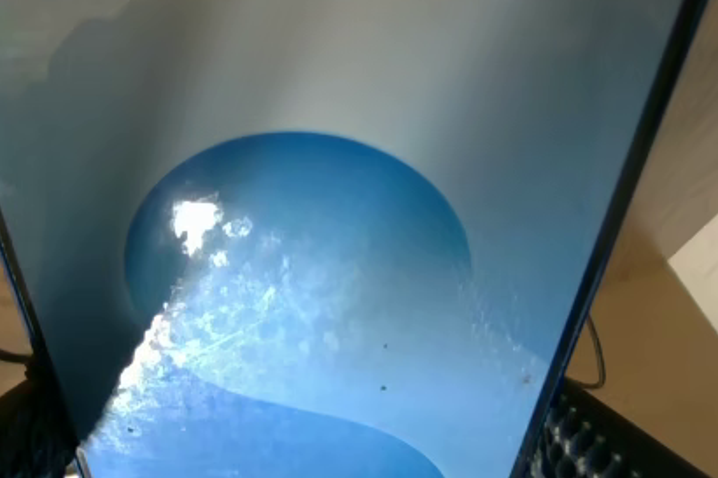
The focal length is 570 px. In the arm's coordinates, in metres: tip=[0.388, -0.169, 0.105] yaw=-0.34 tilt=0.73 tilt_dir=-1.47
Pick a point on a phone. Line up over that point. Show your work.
Phone: pixel (307, 93)
Going straight down, the gripper lands at: (296, 407)
Error right in the picture ≈ 0.011 m
Error up in the picture ≈ 0.049 m
Picture right, in the arm's axes = (cos(yaw), sin(yaw)) = (cos(-0.34), sin(-0.34)) = (0.943, -0.333)
Picture up, in the arm's axes = (-sin(yaw), cos(yaw)) = (0.333, 0.943)
Move = error right × picture right + error up × picture up = 0.011 × (0.943, -0.333) + 0.049 × (0.333, 0.943) = (0.027, 0.043) m
Target = tip + move = (0.388, -0.169) + (0.027, 0.043) = (0.415, -0.126) m
Distance to move = √(0.027² + 0.043²) = 0.051 m
Lined up already (within 0.02 m)? 0.051 ≥ 0.02, so no
